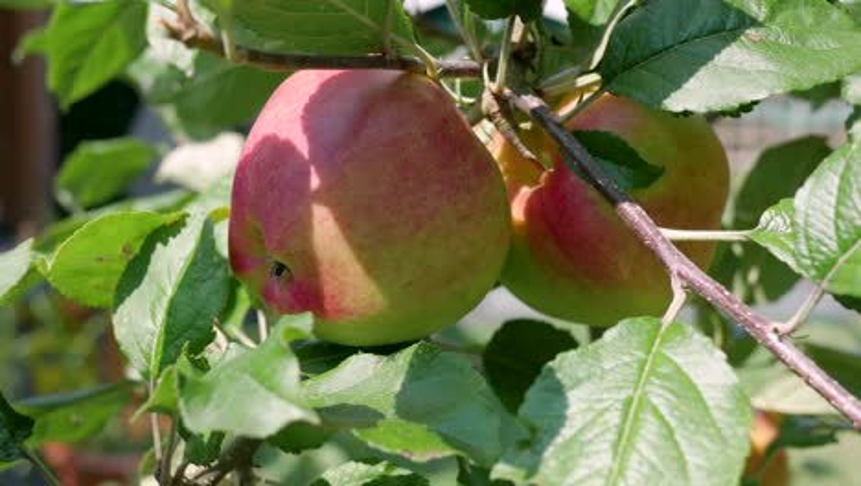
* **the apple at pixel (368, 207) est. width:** 77 millimetres.
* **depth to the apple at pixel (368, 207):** 496 millimetres.
